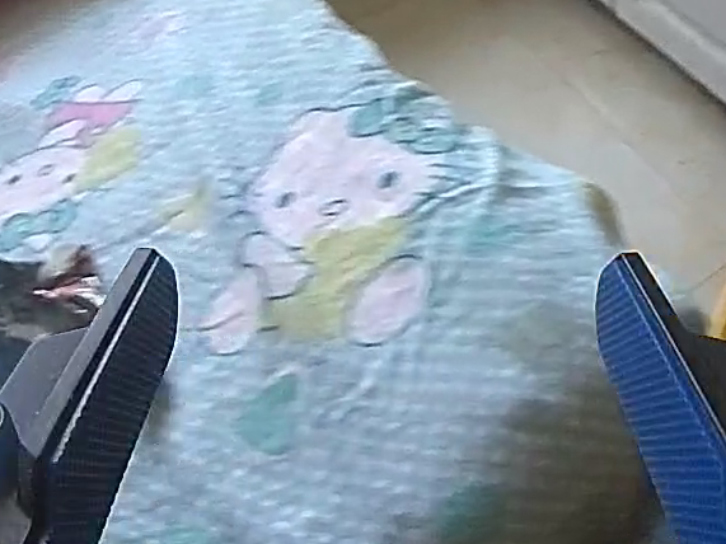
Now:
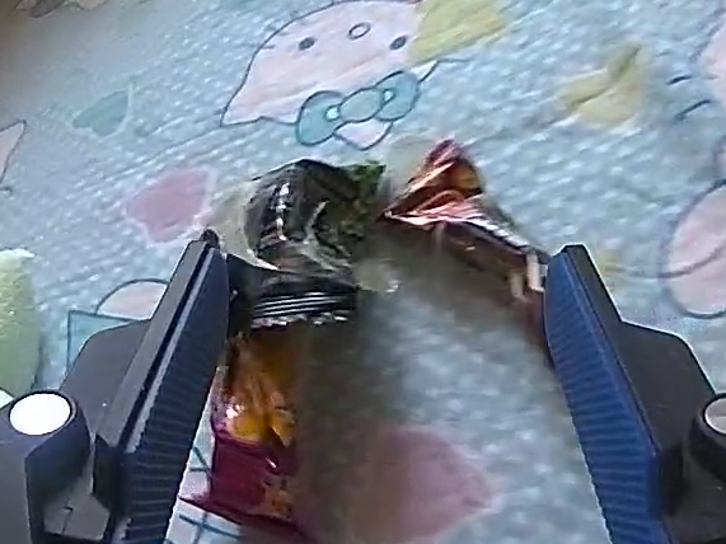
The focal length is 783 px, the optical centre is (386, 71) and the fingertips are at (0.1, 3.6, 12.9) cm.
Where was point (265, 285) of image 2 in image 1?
out of view
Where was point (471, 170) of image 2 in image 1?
[91, 263]
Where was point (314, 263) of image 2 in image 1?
out of view
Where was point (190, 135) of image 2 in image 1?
out of view
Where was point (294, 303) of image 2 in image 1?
out of view
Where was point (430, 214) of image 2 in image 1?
[61, 290]
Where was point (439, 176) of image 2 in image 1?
[72, 266]
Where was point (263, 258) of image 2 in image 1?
out of view
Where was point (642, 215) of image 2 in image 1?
[195, 290]
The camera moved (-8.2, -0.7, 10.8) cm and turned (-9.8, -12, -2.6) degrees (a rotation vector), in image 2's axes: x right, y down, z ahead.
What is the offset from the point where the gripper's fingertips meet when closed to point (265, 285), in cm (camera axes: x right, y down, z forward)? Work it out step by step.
Same point in image 1: out of view, so can't triangulate
Estimated depth ~ 18.1 cm
Right of the camera ~ -2.9 cm
Down from the camera ~ 5.1 cm
Offset = (right, down, depth) - fingertips = (-2.9, 5.1, 18.1) - (0.1, 3.6, 12.9) = (-3.0, 1.5, 5.2) cm
Is that point where the fingertips would close? no
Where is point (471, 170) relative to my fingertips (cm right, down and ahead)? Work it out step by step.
Same point in image 1: (91, 263)
Lens distortion: too large to triangulate
Estimated depth ~ 21.6 cm
Right of the camera = (x - centre x) * depth / focal length = (471 - 386) * 21.6 / 783 = 2.3 cm
Down from the camera = (y - centre y) * depth / focal length = (170 - 71) * 21.6 / 783 = 2.7 cm
Offset = (right, down, depth) - fingertips = (2.3, 2.7, 21.6) - (0.1, 3.6, 12.9) = (2.2, -0.9, 8.7) cm
Is that point where the fingertips would close? no
